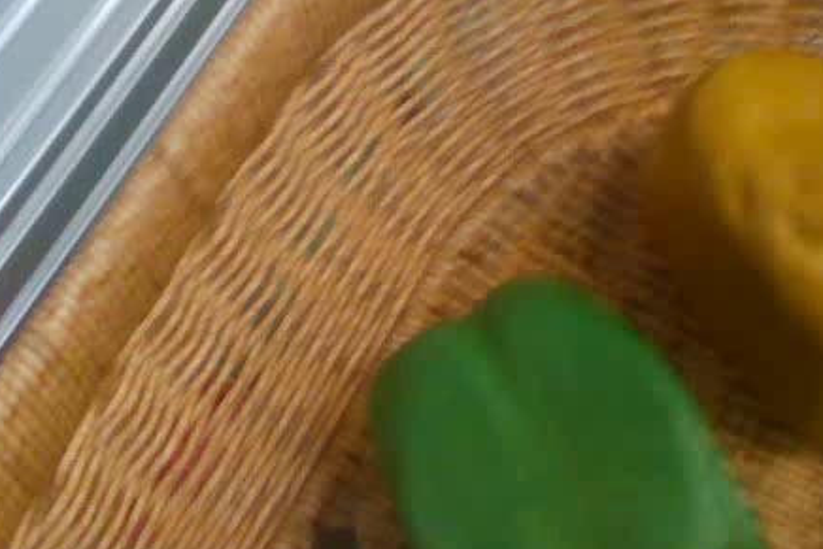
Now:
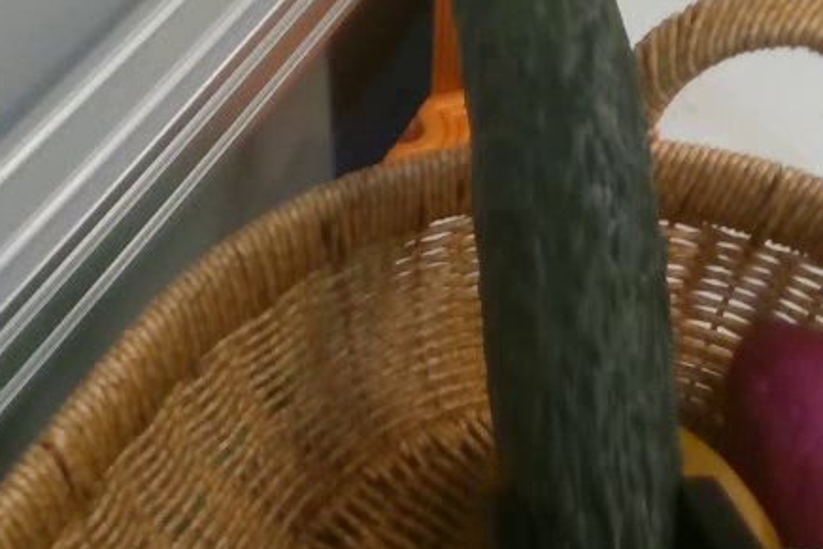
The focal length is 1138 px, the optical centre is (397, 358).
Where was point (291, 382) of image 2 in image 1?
[421, 86]
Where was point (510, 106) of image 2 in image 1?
out of view
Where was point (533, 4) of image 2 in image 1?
out of view
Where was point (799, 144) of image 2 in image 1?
out of view
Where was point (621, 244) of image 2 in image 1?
out of view
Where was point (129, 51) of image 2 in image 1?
out of view
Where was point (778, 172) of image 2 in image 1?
out of view
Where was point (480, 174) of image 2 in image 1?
out of view
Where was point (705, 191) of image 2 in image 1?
out of view
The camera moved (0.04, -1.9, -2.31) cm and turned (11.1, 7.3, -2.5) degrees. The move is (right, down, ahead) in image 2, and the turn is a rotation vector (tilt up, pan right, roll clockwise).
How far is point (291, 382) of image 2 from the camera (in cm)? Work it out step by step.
In image 1: (421, 86)
Lens distortion: small
Without the rotation = (421, 86) rotated by (-11.1, -7.3, 2.5) degrees = (283, 309)
Parallax in y = 309 - 382 = -73 px
Pixels from centre = 309 - 358 = -49 px
Depth = (focal length * move down - pixels from centre * move ahead) / parallax = (1138 * (-1.9) - (-49) * (-2.31)) / (-73) = (-2162.2 - 113.19) / (-73) = -2275.39 / (-73) = 31.2 cm
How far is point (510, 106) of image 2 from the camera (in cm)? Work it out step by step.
In image 1: out of view, so can't triangulate
Depth ~ 16.2 cm
